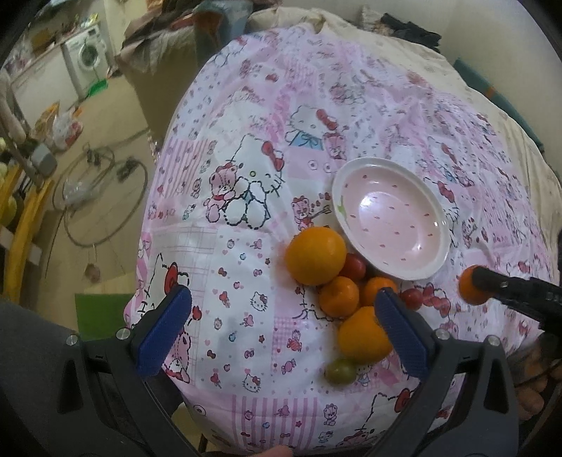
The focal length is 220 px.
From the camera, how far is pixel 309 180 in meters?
0.286

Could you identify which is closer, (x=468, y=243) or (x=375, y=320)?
(x=375, y=320)

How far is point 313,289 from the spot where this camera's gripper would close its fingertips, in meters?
0.105

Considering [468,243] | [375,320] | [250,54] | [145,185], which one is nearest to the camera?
[375,320]

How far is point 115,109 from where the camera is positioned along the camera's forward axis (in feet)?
3.632

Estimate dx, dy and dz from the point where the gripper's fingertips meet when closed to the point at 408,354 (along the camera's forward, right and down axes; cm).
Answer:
(-6.7, 5.0, 1.6)

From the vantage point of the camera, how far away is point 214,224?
0.754 ft

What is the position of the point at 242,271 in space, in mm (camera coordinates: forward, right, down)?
(211, -40, 46)

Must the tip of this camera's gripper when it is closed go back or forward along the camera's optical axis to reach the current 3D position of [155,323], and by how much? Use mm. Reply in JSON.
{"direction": "back", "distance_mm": 62}

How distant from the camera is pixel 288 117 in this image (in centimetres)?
34.4

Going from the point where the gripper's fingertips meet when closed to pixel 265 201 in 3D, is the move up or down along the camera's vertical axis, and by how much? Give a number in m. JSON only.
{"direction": "up", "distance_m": 0.063}

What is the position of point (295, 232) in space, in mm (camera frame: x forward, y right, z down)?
(250, 16, 8)

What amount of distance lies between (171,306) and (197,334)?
118 mm

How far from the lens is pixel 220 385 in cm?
15.5

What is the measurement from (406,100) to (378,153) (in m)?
0.296

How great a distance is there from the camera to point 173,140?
29.8 cm

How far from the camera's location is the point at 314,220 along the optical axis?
10.31 inches

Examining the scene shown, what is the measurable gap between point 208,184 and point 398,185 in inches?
11.49

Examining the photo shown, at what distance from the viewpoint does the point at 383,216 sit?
0.290 metres

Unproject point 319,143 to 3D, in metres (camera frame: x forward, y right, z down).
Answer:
(0.324, 0.059, -0.131)

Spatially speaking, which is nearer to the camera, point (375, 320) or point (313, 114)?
point (375, 320)

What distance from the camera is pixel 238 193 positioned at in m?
0.247

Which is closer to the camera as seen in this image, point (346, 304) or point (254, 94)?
point (346, 304)

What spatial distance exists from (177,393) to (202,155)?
0.307 m

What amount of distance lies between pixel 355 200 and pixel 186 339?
0.889 feet

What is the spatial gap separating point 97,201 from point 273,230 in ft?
3.444

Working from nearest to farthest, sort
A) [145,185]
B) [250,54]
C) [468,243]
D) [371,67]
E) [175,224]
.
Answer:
[175,224] < [468,243] < [250,54] < [371,67] < [145,185]
